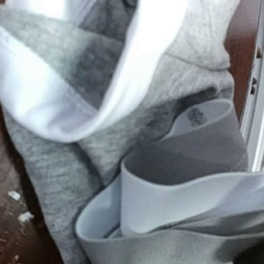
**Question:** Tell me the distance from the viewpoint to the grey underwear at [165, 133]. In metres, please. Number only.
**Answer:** 0.096

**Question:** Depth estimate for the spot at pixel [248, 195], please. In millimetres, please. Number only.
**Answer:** 92

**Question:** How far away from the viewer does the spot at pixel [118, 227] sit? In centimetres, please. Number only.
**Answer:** 8.8

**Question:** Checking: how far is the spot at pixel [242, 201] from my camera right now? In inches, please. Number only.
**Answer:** 3.6

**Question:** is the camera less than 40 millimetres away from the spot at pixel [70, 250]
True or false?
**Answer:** False

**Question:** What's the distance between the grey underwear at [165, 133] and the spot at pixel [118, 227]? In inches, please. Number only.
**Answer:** 1.4

